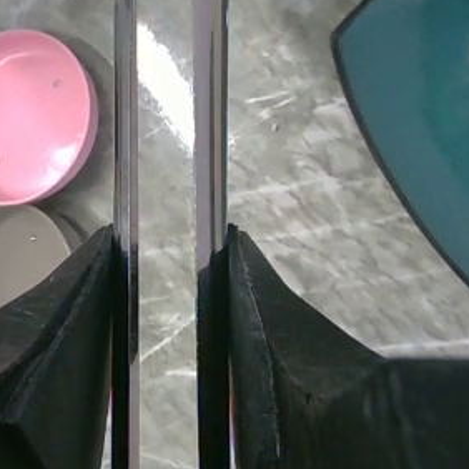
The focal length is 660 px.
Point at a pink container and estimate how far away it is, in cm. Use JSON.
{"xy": [14, 127], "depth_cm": 43.1}
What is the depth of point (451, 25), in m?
0.333
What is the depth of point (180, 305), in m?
0.416
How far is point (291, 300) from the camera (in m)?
0.100
